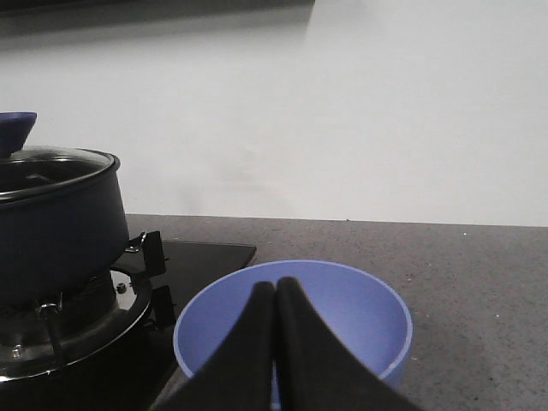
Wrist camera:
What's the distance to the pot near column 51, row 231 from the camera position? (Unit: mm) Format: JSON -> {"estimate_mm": 318}
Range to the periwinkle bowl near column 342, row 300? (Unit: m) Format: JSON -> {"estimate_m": 0.33}
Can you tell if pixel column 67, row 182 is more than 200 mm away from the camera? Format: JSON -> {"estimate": true}
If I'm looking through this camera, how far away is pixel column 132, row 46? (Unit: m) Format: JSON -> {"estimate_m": 0.59}
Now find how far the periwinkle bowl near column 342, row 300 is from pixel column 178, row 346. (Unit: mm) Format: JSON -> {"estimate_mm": 137}
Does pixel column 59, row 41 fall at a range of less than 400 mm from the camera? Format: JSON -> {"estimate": false}
